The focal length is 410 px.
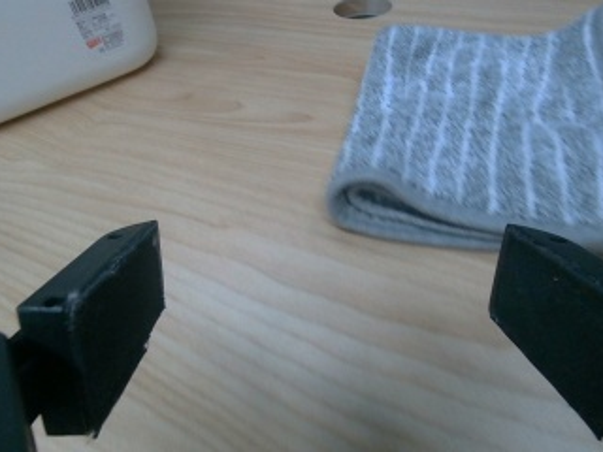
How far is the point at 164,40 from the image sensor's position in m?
0.350

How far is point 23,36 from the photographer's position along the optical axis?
0.816 ft

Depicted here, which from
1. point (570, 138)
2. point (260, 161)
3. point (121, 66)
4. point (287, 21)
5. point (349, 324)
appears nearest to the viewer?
point (349, 324)

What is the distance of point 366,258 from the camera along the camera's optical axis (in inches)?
7.00

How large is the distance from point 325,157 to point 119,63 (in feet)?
0.589

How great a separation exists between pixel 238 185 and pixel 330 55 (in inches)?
5.69

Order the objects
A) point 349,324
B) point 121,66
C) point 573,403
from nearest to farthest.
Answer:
point 573,403 → point 349,324 → point 121,66

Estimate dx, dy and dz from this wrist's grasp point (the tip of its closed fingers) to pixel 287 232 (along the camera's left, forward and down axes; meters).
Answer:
(0.011, 0.080, -0.005)

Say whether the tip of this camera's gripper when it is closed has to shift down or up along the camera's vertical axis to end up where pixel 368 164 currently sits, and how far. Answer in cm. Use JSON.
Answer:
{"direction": "up", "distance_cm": 3.4}

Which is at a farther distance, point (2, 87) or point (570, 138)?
point (2, 87)

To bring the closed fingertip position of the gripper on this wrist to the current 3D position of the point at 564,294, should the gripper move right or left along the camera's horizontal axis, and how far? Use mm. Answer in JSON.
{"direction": "right", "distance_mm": 44}

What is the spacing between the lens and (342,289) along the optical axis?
169 millimetres

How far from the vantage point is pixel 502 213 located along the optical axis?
16.5 cm

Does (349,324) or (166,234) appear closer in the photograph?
(349,324)

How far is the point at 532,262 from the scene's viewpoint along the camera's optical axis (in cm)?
8.4

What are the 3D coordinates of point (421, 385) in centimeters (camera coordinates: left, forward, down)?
(-4.1, 14.1, 5.5)

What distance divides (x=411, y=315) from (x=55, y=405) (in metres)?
0.124

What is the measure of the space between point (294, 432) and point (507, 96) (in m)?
0.185

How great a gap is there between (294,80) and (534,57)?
0.470 feet

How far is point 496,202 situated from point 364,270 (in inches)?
2.34

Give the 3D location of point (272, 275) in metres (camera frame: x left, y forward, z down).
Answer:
(0.013, 0.177, 0.022)

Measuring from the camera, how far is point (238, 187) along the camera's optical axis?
216 mm

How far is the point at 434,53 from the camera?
9.58 inches

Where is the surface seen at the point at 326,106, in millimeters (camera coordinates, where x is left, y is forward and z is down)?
(-16, 257, -75)

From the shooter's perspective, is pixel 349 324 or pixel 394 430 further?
pixel 349 324

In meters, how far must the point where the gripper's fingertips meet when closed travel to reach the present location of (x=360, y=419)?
0.062

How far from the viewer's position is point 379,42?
0.800 feet
